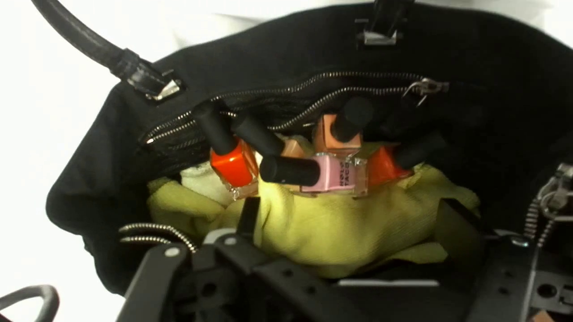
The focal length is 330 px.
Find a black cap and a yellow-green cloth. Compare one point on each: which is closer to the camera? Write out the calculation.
Black cap: pixel (355, 115), depth ≈ 18.4 cm
Yellow-green cloth: pixel (339, 233), depth ≈ 24.3 cm
Comparison: 18.4 < 24.3
Closer to the camera: black cap
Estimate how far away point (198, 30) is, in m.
0.243
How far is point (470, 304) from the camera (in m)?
0.077
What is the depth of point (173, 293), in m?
0.092
